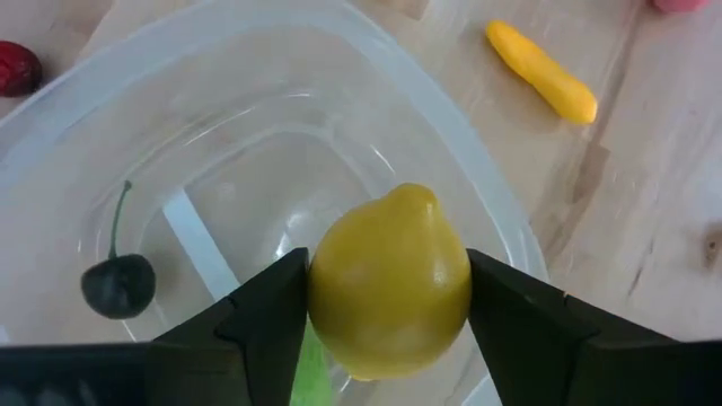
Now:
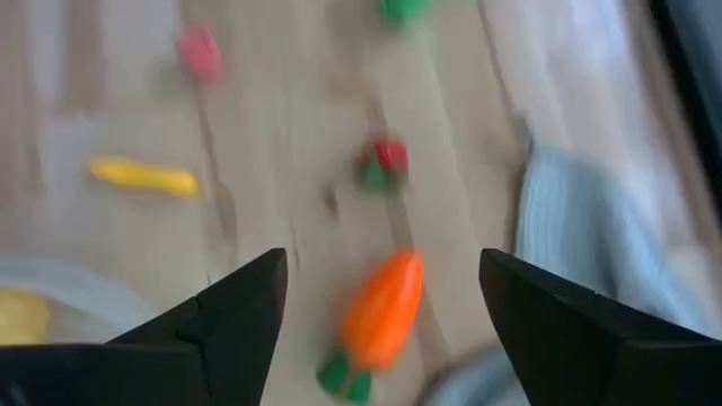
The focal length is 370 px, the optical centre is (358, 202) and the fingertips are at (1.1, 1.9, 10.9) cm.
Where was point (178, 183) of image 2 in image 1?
[580, 102]
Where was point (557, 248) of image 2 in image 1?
out of view
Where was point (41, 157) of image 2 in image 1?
out of view
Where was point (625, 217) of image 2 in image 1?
out of view
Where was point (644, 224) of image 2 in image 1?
out of view
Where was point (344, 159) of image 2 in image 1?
out of view
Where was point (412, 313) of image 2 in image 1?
out of view
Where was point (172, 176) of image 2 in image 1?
[575, 88]
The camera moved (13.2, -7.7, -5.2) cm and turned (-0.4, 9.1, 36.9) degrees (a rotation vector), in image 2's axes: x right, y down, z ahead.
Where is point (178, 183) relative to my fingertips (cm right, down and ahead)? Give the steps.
Match in image 1: (580, 102)
Lens distortion: small
With the camera's turn undone = (580, 102) rotated by (0.4, -9.1, -36.9) degrees = (414, 16)
Shift in x = 414 − 178 = 236 px
Pixels from centre = 414 − 358 = 56 px
Depth = (focal length × move right − pixels from centre × move ahead) ÷ shift = (370 × 13.2 − 56 × (-5.2)) ÷ 236 = (4884 − (-291.2)) ÷ 236 = 5175.2 ÷ 236 = 21.9 cm
Right of the camera = (x − centre x) × depth ÷ focal length = (178 − 358) × 21.9 ÷ 370 = -10.7 cm
Down from the camera = (y − centre y) × depth ÷ focal length = (183 − 202) × 21.9 ÷ 370 = -1.1 cm
Offset = (right, down, depth) − fingertips = (-10.7, -1.1, 21.9) − (1.1, 1.9, 10.9) = (-11.8, -3.0, 11.0) cm
Between the fingers? no
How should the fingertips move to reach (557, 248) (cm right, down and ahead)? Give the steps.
Match in image 1: out of view, so can't triangulate
Estimated depth ≈ 25.1 cm
Right of the camera = (x − centre x) × depth ÷ focal length = (557 − 358) × 25.1 ÷ 370 = 13.5 cm
Down from the camera = (y − centre y) × depth ÷ focal length = (248 − 202) × 25.1 ÷ 370 = 3.1 cm
Offset = (right, down, depth) − fingertips = (13.5, 3.1, 25.1) − (1.1, 1.9, 10.9) = (12.4, 1.2, 14.2) cm
Between the fingers? no
